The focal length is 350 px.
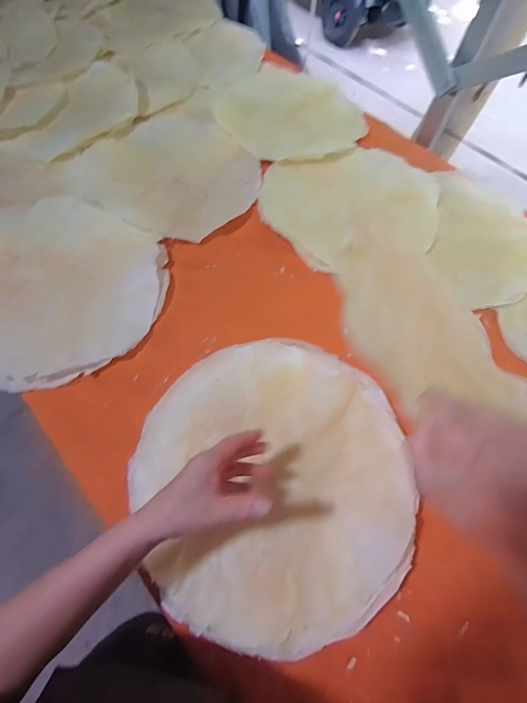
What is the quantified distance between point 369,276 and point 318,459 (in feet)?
0.912

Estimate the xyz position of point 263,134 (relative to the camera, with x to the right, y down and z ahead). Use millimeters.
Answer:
(1, -498, 815)

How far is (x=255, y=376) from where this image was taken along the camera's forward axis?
0.540 m

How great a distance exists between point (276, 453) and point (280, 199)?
50.5 centimetres

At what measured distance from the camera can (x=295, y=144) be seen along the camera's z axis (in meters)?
0.815

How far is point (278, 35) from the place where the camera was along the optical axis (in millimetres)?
1223

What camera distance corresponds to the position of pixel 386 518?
442 mm

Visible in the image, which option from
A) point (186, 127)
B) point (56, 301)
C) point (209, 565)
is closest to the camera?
point (209, 565)

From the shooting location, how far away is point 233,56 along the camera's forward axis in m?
0.963

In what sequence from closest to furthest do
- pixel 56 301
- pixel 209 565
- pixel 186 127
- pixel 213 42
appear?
pixel 209 565, pixel 56 301, pixel 186 127, pixel 213 42

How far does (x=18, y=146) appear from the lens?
78.2 cm

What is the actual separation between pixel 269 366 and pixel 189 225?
0.335m

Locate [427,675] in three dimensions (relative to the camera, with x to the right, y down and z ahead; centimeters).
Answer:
(19.3, 38.1, 41.7)

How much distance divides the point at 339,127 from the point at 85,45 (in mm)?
727

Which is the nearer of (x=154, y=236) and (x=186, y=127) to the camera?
(x=154, y=236)

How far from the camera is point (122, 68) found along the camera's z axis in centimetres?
90.3

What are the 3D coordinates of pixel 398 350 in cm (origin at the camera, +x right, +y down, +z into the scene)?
(12.6, -0.1, 33.1)

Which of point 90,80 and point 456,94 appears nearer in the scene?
point 456,94

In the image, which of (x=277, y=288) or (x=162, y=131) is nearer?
(x=277, y=288)

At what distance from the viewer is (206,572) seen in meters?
0.429

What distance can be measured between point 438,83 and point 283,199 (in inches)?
16.65

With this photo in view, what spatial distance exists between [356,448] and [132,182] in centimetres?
65.8

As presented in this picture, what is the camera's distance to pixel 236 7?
1.180m
